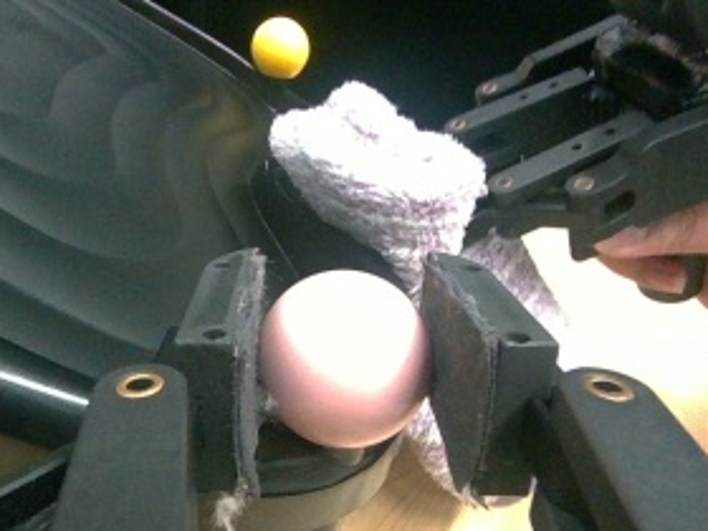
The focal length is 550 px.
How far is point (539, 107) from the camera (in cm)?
18.8
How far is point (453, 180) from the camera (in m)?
0.158
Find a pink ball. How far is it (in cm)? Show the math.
Pixel: (337, 357)
Edge pixels: (343, 271), (343, 448)
Apparent span = 448 - 271 = 177 px
Physical span ≈ 3.1 cm
Depth = focal length × physical span / apparent span = 550 × 3.1 / 177 = 9.6 cm
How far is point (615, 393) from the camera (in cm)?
6.9
